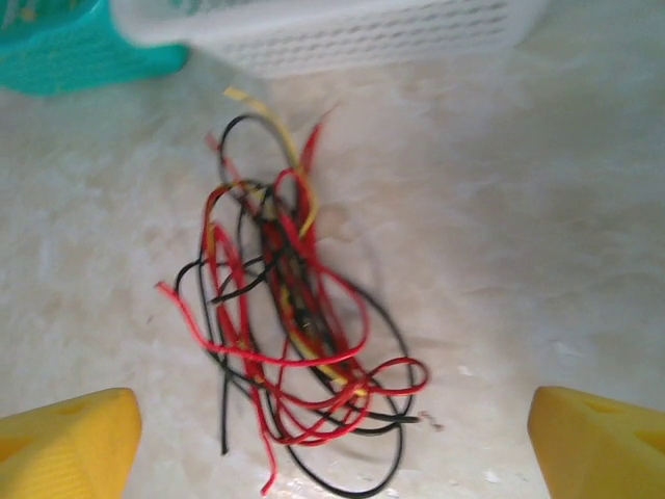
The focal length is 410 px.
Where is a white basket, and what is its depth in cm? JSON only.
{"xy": [476, 25], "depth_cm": 21.8}
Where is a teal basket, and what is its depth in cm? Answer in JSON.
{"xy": [60, 46], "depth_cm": 28.2}
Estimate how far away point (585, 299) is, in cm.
21.7
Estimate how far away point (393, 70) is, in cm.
28.1
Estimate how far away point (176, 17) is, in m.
0.217
